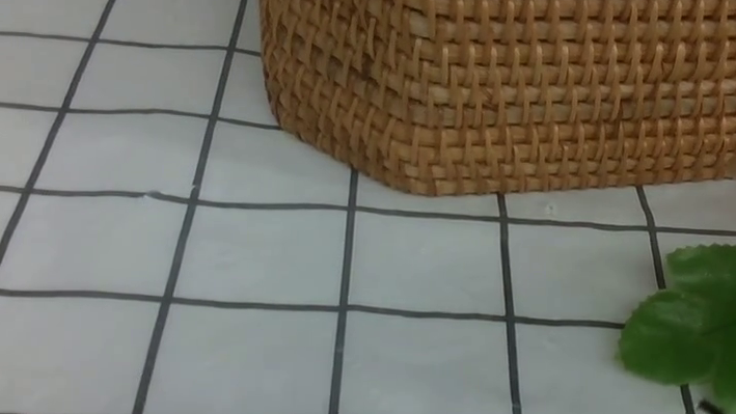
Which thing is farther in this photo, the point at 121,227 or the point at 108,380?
the point at 121,227

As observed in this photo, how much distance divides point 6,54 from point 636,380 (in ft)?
0.79

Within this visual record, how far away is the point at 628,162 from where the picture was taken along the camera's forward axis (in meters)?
0.30

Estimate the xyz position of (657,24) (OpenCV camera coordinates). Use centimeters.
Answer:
(8.4, -5.3, 26.9)

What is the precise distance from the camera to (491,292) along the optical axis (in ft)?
0.90

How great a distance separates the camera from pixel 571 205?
0.30 metres

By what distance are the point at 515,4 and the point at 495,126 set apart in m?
0.04

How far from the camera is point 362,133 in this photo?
297 mm

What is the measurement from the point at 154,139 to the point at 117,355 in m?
0.09

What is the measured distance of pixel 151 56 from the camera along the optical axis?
34.8 cm

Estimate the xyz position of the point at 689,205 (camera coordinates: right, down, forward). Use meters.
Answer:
(0.108, -0.001, 0.308)

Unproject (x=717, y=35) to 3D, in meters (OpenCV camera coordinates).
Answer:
(0.104, -0.051, 0.275)

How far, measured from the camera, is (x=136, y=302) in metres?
0.27

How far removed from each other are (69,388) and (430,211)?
11.9 centimetres

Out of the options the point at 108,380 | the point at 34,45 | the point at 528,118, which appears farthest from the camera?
the point at 34,45

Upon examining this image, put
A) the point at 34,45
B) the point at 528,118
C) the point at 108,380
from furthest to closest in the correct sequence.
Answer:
the point at 34,45 > the point at 528,118 > the point at 108,380

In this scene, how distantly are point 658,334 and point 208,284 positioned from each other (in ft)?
0.42

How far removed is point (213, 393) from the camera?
0.804ft

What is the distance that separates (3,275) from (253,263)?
0.222ft

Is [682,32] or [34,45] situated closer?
[682,32]

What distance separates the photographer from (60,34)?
35.4 centimetres

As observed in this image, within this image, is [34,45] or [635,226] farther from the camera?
[34,45]

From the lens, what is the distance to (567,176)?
304 millimetres
